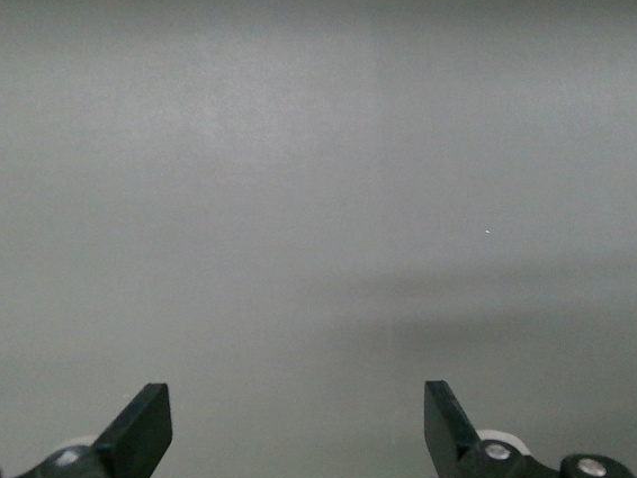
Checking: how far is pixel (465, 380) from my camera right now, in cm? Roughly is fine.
Roughly 60 centimetres
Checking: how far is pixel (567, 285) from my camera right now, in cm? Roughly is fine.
Roughly 57 centimetres
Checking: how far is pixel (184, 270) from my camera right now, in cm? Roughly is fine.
Roughly 58 centimetres
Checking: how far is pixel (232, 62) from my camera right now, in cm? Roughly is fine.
Roughly 54 centimetres
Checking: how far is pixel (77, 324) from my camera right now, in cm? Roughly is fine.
Roughly 60 centimetres
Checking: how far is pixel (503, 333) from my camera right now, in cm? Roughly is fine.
Roughly 59 centimetres
